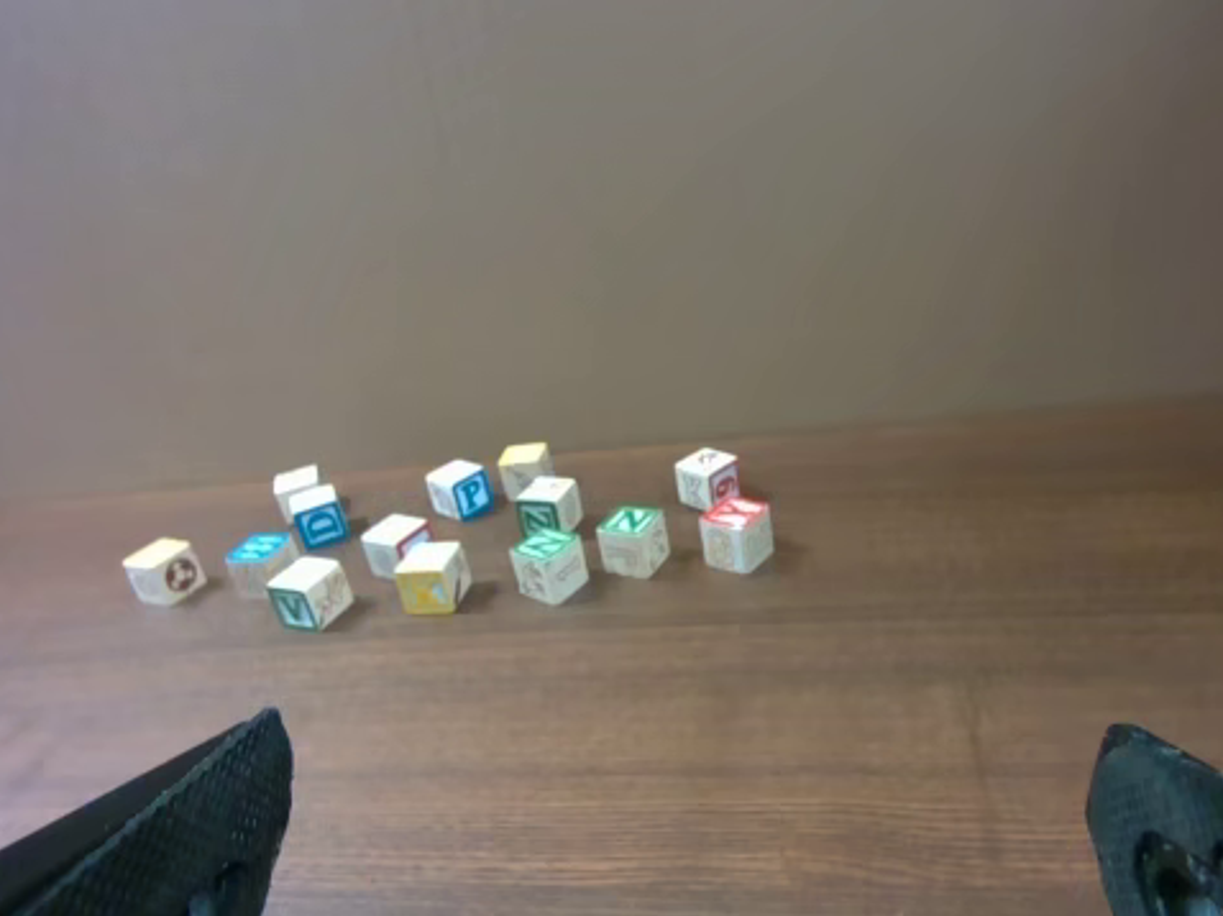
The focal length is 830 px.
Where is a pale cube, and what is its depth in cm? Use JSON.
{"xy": [633, 538], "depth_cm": 46.8}
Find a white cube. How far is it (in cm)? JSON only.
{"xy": [162, 566], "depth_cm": 51.7}
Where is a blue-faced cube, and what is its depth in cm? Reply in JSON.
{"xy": [269, 551], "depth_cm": 50.8}
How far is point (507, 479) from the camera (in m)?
0.58
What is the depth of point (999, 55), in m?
0.52
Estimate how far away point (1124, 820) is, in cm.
8.7
